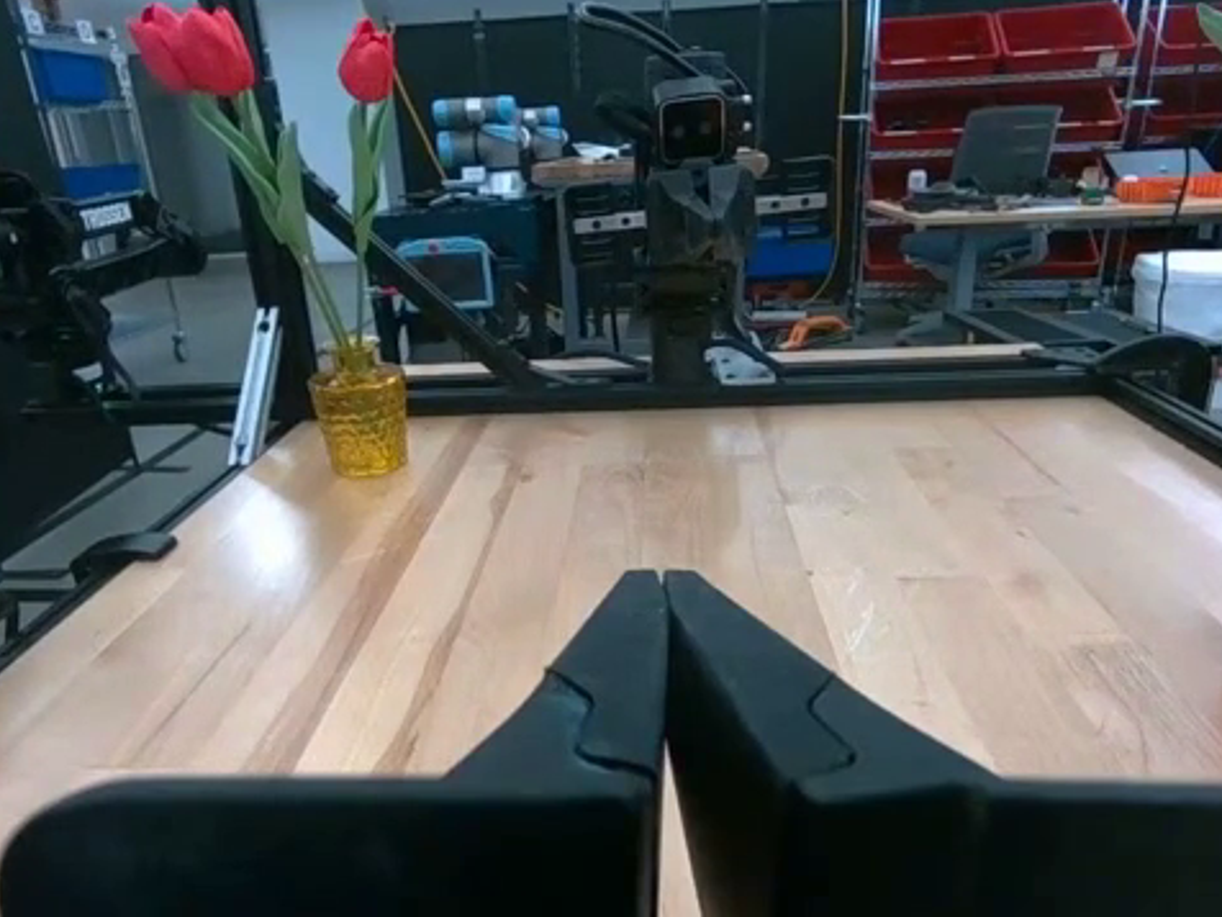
Query: gripper aperture needed for the yellow vase at (358, 391)? Report lengths in cm. Digits only.
Result: 6.6
Query: Compare the depth of the red flower at (191, 44) and the yellow vase at (358, 391). Which is farther?
Result: yellow vase
Query: Please estimate the real-world length of the yellow vase at (358, 391), taking its longest visible dimension. Report lengths in cm. Digits only.
Result: 9.9
